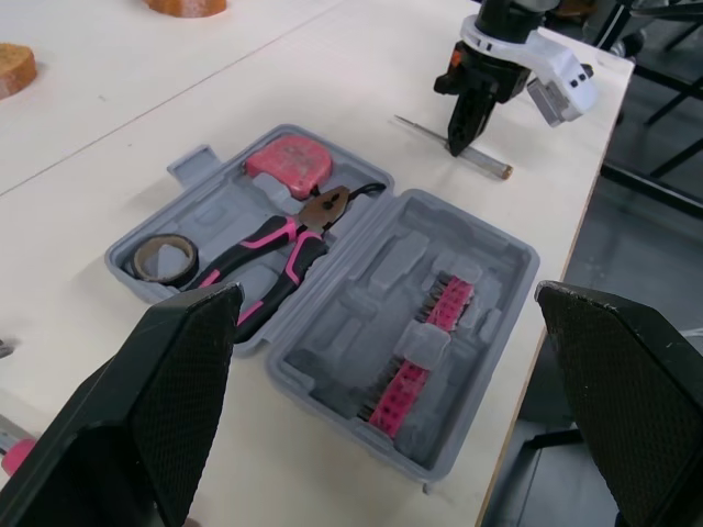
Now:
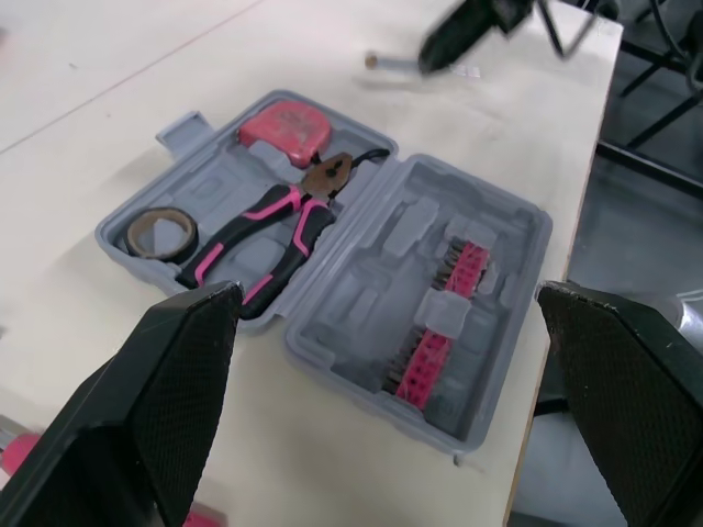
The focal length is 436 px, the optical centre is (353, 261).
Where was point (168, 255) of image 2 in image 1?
[169, 279]
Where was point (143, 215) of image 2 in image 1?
[149, 241]
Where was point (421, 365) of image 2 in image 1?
[396, 394]
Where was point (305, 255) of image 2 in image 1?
[296, 283]
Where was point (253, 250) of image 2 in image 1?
[247, 277]
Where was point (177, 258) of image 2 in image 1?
[177, 282]
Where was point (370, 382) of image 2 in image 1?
[347, 408]
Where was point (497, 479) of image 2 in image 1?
[462, 509]
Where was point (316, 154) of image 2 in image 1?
[316, 187]
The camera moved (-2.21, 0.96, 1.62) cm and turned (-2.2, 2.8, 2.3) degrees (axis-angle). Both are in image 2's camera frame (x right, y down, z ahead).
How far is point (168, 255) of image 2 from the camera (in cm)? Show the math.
In image 1: (169, 279)
Lens distortion: small
Corrected for the turn = (169, 279) rotated by (2.2, -2.8, -2.3) degrees = (144, 270)
Disparity in x = 144 − 168 = -24 px
Pixels from centre = 144 − 353 = -209 px
Depth = (focal length × move right − pixels from centre × move ahead) ÷ disparity = (436 × (-2.21) − (-209) × 1.62) ÷ (-24) = (-963.56 − (-338.58)) ÷ (-24) = -624.98 ÷ (-24) = 26.0 cm
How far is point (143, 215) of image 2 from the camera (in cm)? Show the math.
In image 1: (149, 241)
Lens distortion: small
Corrected for the turn = (149, 241) rotated by (2.2, -2.8, -2.3) degrees = (121, 232)
Disparity in x = 121 − 143 = -22 px
Pixels from centre = 121 − 353 = -232 px
Depth = (focal length × move right − pixels from centre × move ahead) ÷ disparity = (436 × (-2.21) − (-232) × 1.62) ÷ (-22) = (-963.56 − (-375.84)) ÷ (-22) = -587.72 ÷ (-22) = 26.7 cm
